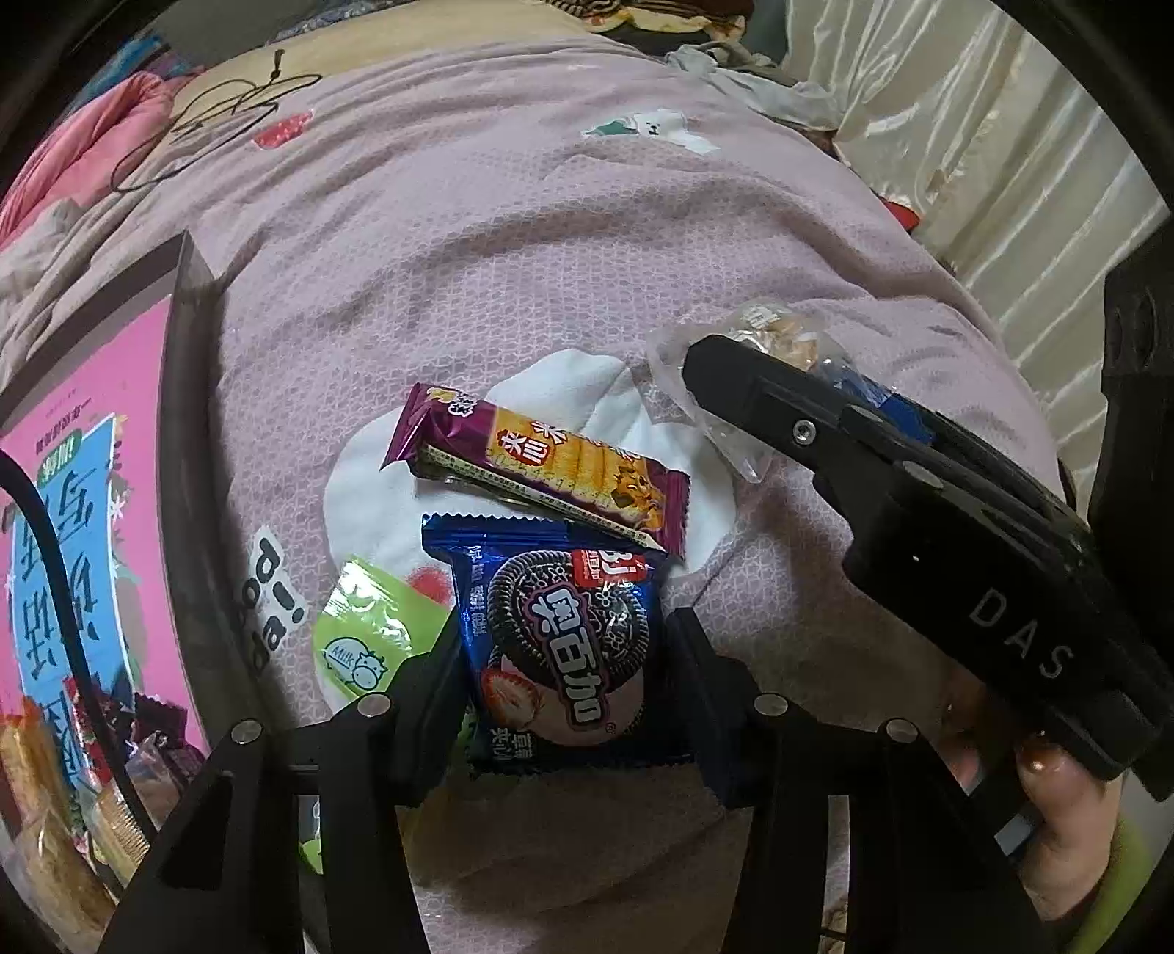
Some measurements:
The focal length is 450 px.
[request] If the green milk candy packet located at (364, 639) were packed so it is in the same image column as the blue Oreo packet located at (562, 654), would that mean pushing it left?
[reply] no
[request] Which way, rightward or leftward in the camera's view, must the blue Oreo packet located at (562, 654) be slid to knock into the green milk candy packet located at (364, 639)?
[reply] leftward
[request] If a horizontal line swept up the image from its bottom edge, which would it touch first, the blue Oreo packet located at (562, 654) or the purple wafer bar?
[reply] the blue Oreo packet
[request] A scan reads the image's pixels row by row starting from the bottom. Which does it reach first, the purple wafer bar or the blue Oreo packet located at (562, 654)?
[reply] the blue Oreo packet
